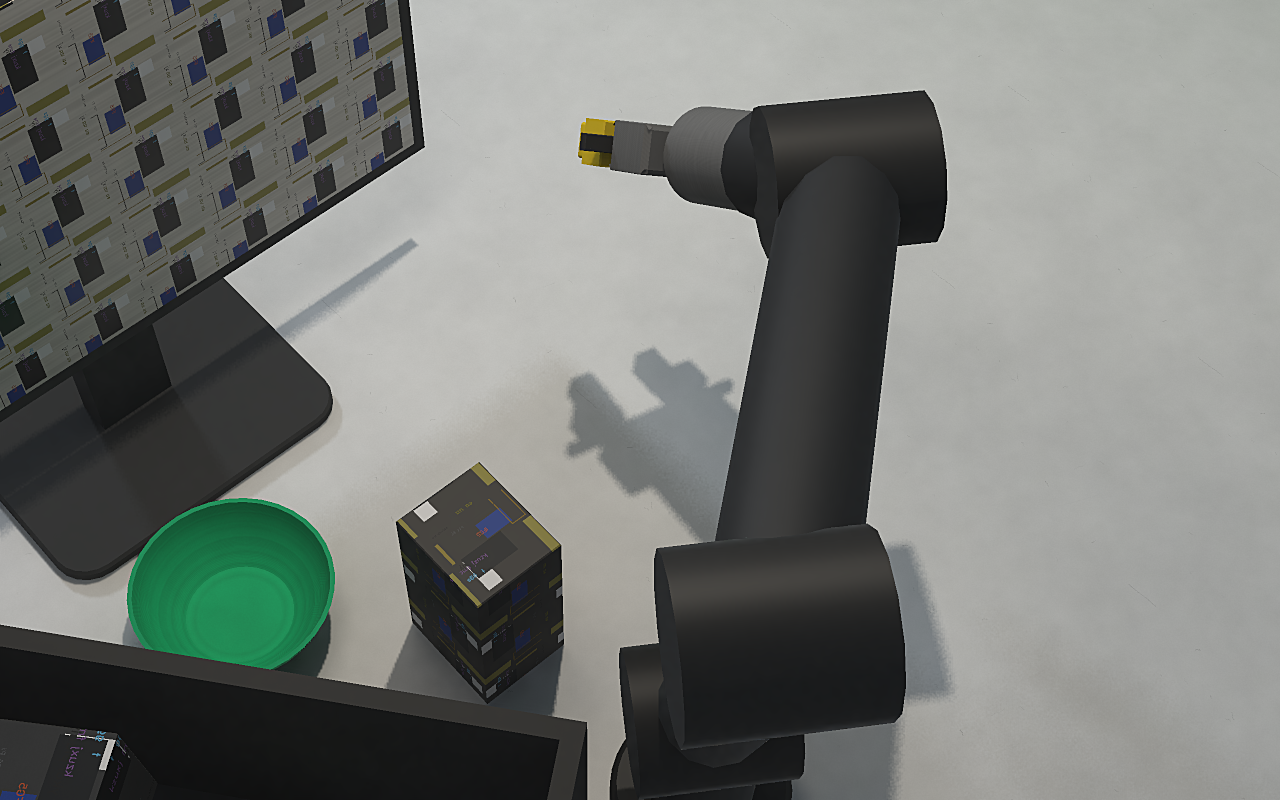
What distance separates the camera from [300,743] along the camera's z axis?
110.5cm

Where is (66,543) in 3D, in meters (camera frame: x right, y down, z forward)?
(-0.377, 0.094, 1.282)

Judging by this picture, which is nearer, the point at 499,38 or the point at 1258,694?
the point at 1258,694

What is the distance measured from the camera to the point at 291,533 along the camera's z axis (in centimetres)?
126.9

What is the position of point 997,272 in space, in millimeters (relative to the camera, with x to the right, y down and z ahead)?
(263, -94, 1436)

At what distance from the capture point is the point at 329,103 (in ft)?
4.13

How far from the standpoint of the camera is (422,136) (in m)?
1.36

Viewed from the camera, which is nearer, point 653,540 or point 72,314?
point 72,314

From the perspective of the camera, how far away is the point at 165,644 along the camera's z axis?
123.1 cm

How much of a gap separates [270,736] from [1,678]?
15.5 centimetres

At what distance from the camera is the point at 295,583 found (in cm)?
127.1

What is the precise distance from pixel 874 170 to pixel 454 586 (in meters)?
0.35

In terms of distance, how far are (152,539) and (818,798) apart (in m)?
0.45

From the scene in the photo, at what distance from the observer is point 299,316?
1.40 m

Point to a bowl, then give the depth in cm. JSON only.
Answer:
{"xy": [232, 584], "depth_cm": 127.4}

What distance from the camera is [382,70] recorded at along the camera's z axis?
4.184 feet

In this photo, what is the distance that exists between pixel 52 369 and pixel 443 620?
297mm

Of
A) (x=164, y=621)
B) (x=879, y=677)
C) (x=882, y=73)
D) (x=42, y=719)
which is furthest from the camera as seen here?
(x=882, y=73)
